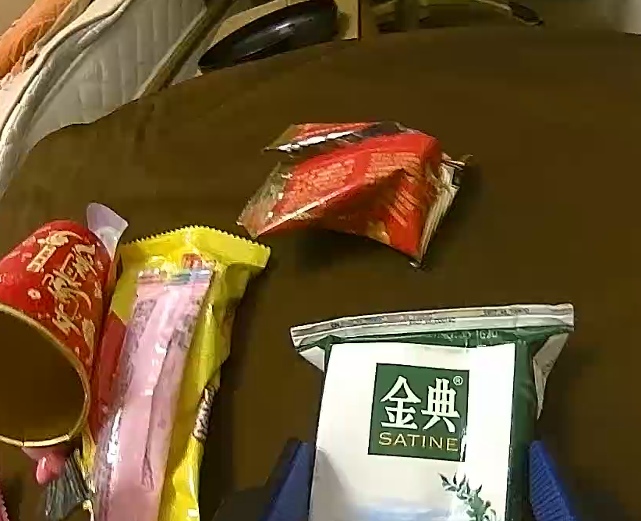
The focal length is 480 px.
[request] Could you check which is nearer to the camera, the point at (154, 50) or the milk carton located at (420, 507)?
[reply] milk carton located at (420, 507)
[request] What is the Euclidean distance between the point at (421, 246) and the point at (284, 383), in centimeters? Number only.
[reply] 7.0
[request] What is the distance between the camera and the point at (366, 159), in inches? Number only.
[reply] 7.2
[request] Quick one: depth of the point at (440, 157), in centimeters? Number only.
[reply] 18.4
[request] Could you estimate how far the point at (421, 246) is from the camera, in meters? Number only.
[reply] 0.175
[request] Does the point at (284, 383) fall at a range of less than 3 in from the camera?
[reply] no
